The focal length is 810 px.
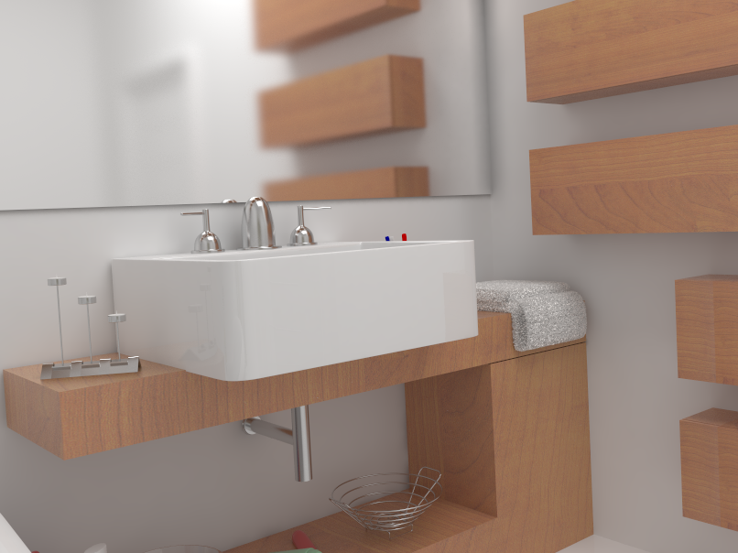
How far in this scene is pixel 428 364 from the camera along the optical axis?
2010 mm

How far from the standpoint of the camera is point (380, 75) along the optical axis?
2342 mm

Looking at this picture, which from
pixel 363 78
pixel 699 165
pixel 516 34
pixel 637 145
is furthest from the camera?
pixel 516 34

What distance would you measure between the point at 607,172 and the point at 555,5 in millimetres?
607

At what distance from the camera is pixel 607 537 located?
2.42m

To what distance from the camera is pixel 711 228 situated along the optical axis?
1899 millimetres

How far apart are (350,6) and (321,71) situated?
0.72ft

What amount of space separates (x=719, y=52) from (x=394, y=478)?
146 cm

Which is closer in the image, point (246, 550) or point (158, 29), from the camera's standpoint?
point (158, 29)

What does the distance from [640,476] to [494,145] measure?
111 centimetres

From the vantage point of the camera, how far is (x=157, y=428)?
5.15ft

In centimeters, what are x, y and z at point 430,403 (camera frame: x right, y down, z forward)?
(18, 37, 235)

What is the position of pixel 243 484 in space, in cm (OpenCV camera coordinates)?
(-32, 53, 210)

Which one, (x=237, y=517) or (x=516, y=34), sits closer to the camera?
(x=237, y=517)

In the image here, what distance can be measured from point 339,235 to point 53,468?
3.07ft

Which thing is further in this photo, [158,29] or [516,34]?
[516,34]

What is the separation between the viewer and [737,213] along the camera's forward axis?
1848 mm

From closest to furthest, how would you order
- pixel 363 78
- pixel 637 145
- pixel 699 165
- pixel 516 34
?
pixel 699 165 < pixel 637 145 < pixel 363 78 < pixel 516 34

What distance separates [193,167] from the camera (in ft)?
6.51

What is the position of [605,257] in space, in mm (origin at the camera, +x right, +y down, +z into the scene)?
(684, -54, 2331)

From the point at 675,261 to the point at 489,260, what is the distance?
0.66 metres

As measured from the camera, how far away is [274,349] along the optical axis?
4.94 feet

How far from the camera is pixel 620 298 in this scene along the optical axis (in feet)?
7.56
